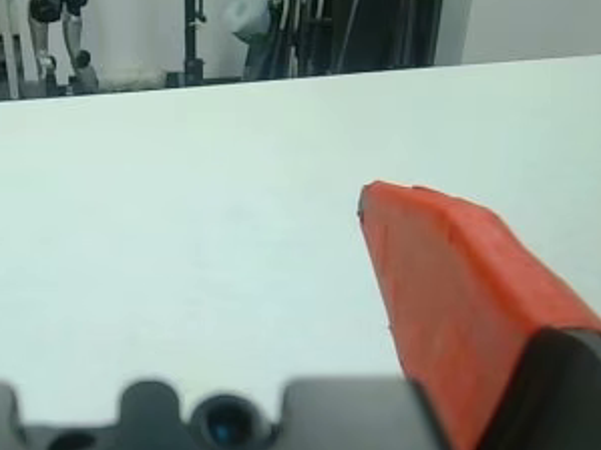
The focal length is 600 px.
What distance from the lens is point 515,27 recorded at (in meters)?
3.348

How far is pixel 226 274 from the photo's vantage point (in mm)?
292

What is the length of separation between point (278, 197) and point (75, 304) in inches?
6.61

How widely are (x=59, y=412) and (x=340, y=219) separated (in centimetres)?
21.0

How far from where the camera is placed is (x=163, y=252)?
0.309 metres

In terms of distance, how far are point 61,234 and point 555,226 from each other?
0.272 m

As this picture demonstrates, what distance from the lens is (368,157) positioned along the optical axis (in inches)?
18.75

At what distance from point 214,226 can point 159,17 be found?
3293 mm

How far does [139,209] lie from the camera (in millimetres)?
356

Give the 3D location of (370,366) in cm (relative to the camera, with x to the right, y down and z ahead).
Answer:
(2.5, 5.3, 23.6)

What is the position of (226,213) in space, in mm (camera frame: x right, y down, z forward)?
(-44, -7, 361)

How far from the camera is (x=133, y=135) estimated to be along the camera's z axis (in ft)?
1.675

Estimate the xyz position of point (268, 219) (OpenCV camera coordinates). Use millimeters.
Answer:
(-18, -3, 355)

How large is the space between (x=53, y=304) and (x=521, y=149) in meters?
0.382

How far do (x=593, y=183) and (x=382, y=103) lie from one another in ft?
0.783

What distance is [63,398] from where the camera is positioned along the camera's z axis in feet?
0.648

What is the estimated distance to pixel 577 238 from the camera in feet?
1.184

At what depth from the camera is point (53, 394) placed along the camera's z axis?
0.649 feet
